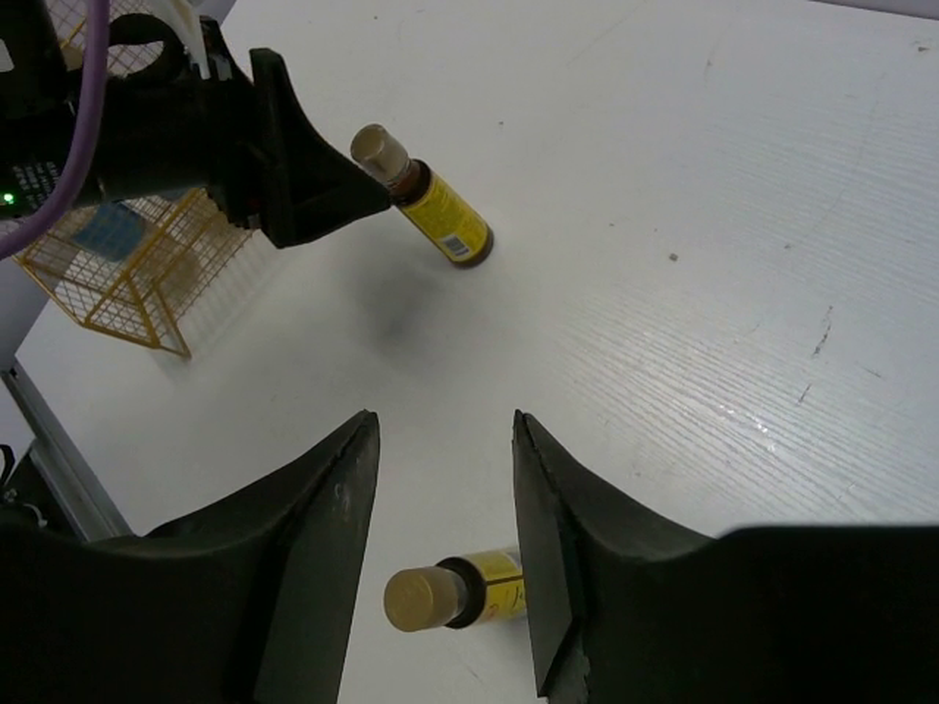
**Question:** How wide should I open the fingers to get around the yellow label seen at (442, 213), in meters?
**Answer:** About 0.039 m

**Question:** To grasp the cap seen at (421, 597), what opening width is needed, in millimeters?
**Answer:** About 36 mm

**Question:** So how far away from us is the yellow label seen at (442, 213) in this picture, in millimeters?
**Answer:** About 421 mm

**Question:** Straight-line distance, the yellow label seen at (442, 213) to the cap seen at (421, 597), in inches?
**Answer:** About 10.5 in

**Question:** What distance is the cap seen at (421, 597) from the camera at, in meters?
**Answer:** About 0.270 m

